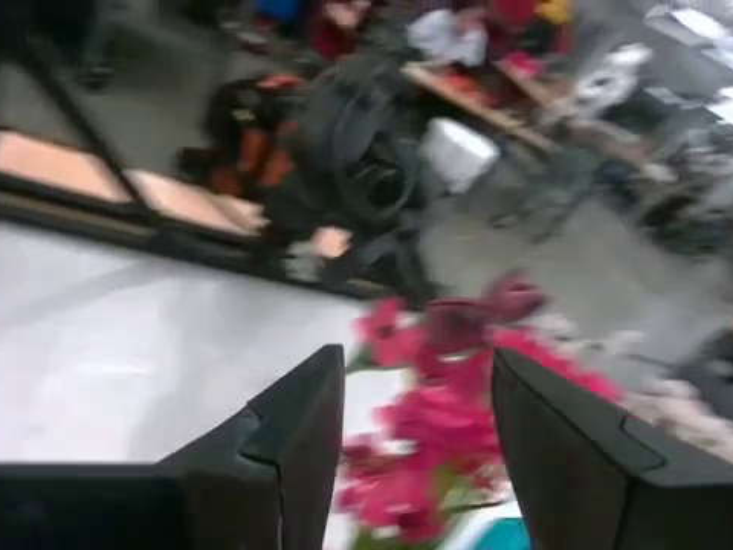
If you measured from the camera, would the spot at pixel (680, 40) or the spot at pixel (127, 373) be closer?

the spot at pixel (127, 373)

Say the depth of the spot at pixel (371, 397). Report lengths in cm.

65.5 cm

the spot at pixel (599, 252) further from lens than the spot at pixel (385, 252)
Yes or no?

yes

